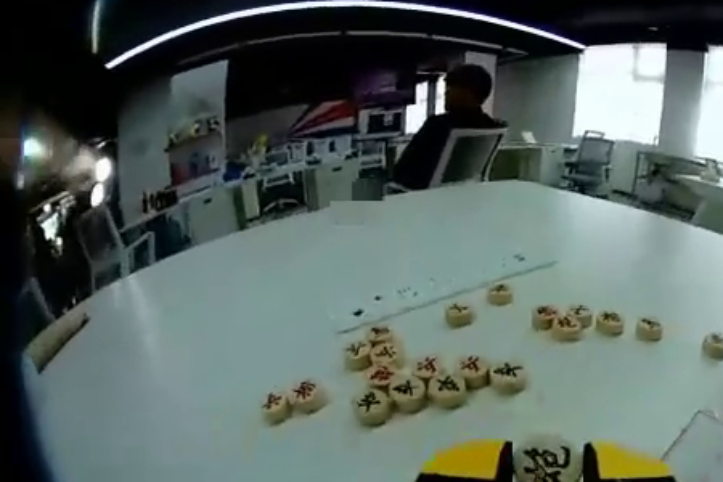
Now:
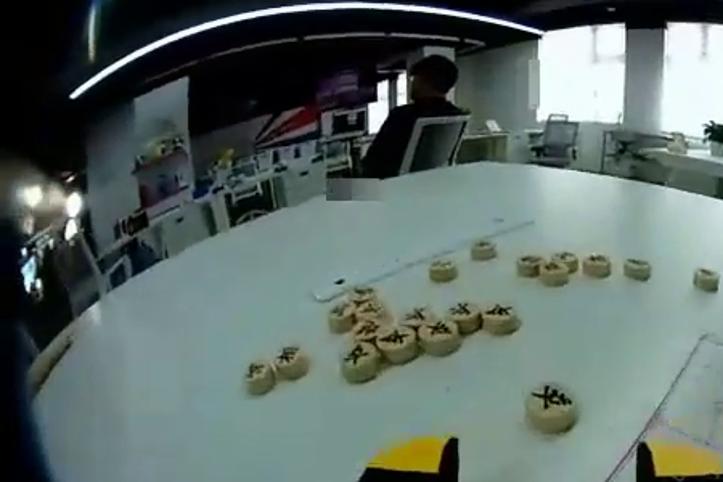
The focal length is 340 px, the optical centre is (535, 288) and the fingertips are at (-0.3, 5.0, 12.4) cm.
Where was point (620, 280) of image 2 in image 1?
[631, 340]
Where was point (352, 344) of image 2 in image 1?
[366, 389]
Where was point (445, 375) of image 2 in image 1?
[452, 429]
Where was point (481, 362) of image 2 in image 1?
[485, 421]
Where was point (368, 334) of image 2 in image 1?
[381, 381]
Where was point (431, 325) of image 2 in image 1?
[440, 379]
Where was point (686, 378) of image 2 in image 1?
[675, 455]
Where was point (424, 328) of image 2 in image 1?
[434, 381]
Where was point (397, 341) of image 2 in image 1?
[407, 392]
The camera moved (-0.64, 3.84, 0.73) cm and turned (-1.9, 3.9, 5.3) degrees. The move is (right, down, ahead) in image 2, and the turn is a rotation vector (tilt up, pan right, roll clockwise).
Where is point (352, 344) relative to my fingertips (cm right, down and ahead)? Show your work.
In image 1: (366, 389)
Lens distortion: too large to triangulate
Depth ≈ 19.7 cm
Right of the camera ≈ -12.0 cm
Down from the camera ≈ 3.7 cm
Offset = (right, down, depth) - fingertips = (-12.0, 3.7, 19.7) - (-0.3, 5.0, 12.4) = (-11.7, -1.3, 7.3) cm
Between the fingers? no
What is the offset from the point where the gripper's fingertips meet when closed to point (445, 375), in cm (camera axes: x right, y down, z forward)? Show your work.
In image 1: (452, 429)
Lens distortion: too large to triangulate
Depth ≈ 19.4 cm
Right of the camera ≈ -5.4 cm
Down from the camera ≈ 5.2 cm
Offset = (right, down, depth) - fingertips = (-5.4, 5.2, 19.4) - (-0.3, 5.0, 12.4) = (-5.1, 0.2, 7.0) cm
Between the fingers? no
